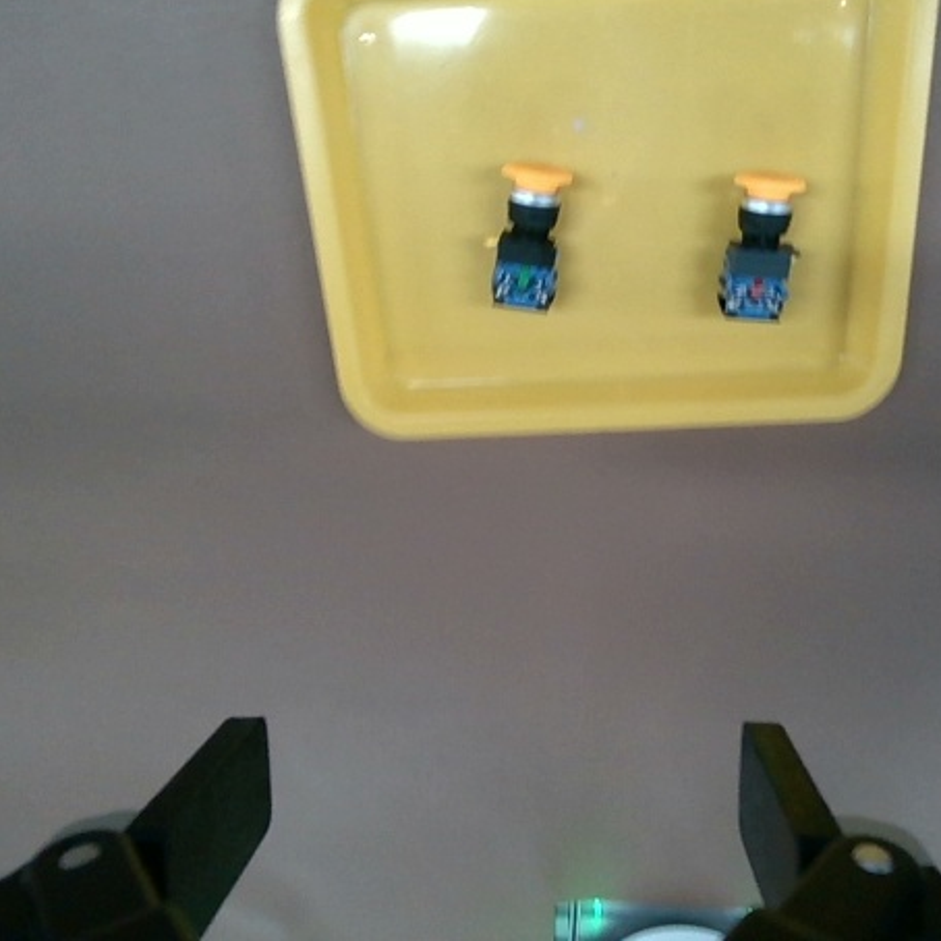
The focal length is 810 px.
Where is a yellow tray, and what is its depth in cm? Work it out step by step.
Position in the image: (622, 112)
Endpoints: (307, 192), (919, 192)
Size in the image = 919 - 307 = 612 px
Physical size: about 33.2 cm
Distance = focal length * physical size / size in the image = 810 * 33.2 / 612 = 43.9 cm
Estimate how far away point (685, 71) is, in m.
0.43
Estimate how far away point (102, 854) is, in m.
0.11
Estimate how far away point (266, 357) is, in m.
0.50
